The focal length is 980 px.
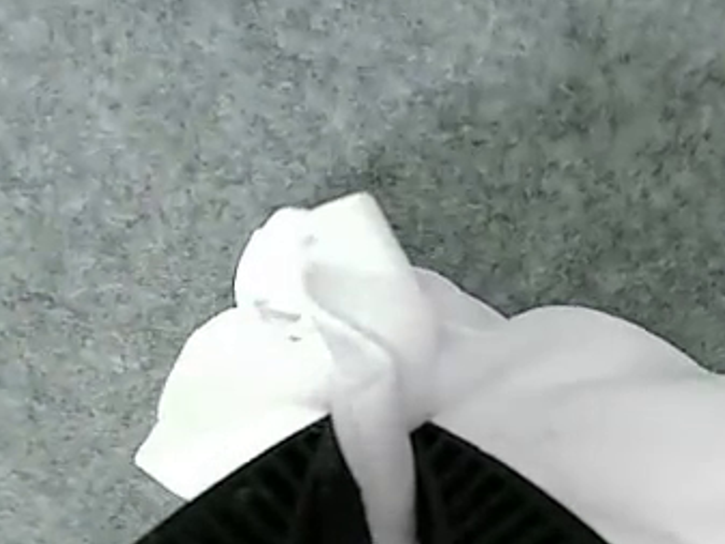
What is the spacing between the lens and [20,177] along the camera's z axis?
0.212 m

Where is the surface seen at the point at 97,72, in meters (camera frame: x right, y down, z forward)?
(-0.054, -0.041, 0.203)

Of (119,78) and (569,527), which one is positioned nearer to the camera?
(569,527)

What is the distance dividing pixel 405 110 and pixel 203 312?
0.211 feet

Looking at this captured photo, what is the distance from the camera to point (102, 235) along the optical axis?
0.216 m

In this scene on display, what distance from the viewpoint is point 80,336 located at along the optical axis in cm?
22.5

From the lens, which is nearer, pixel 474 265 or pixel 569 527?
pixel 569 527

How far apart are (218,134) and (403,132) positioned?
0.127 ft

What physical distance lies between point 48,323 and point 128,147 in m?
0.046

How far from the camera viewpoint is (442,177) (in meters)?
0.208

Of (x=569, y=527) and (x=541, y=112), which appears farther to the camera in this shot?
(x=541, y=112)

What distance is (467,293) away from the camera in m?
0.215

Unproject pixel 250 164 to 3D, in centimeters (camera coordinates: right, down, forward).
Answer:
(-2.4, -2.3, 20.9)

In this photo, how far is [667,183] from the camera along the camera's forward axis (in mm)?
206

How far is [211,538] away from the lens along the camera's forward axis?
0.105 meters

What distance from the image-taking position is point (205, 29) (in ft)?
0.655

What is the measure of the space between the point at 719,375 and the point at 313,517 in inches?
4.98

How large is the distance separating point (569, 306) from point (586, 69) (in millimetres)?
51

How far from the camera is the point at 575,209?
210 mm

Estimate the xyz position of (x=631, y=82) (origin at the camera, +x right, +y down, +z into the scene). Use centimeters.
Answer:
(5.5, -3.9, 19.9)

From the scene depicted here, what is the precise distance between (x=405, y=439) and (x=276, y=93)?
0.309ft
